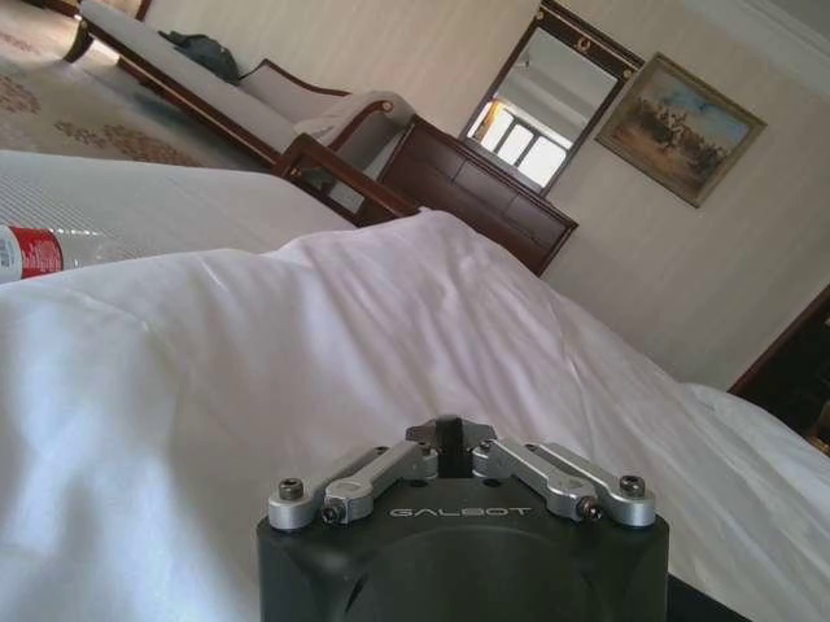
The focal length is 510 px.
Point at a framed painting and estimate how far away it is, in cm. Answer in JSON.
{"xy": [672, 126], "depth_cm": 322.5}
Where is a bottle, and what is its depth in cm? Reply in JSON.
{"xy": [30, 252], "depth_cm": 44.0}
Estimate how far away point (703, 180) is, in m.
3.266
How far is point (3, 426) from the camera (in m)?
0.148
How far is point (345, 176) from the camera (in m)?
1.632
